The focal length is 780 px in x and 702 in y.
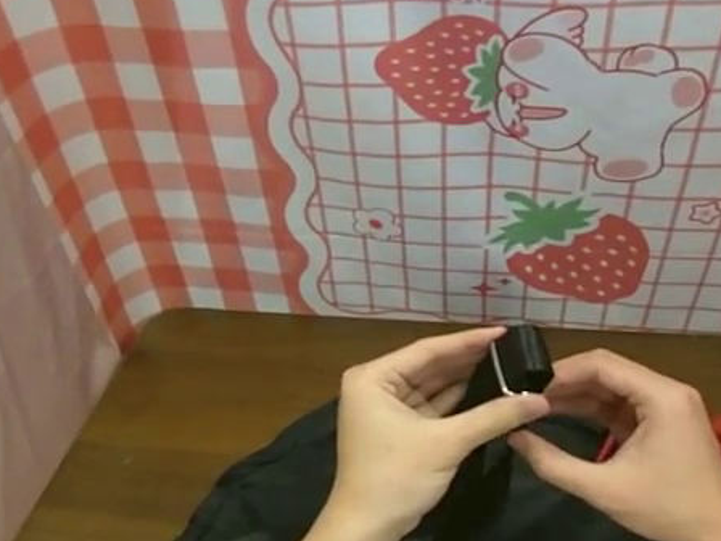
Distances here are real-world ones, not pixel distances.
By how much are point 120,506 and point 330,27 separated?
0.482 m

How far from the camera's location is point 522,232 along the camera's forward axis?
729mm

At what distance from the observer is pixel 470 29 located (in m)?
0.582

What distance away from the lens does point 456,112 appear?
2.109 ft

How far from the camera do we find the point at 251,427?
771 millimetres

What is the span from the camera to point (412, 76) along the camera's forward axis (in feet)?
2.034

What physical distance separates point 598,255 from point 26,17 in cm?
55.5

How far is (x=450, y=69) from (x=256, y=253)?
31.6cm

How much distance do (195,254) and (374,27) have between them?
1.186 ft

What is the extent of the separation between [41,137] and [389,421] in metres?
0.449

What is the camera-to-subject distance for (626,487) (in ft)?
1.394

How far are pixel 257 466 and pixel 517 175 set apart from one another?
369 millimetres

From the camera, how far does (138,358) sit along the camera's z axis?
873 mm

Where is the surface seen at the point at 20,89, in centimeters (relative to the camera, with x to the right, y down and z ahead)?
(-28.6, -16.9, 64.2)

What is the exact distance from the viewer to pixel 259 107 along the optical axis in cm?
67.0

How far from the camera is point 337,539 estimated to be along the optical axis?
0.416 meters

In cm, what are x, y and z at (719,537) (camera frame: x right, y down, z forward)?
(18.5, 15.2, 41.8)

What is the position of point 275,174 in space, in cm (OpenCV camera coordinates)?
(-8.0, -10.0, 72.8)
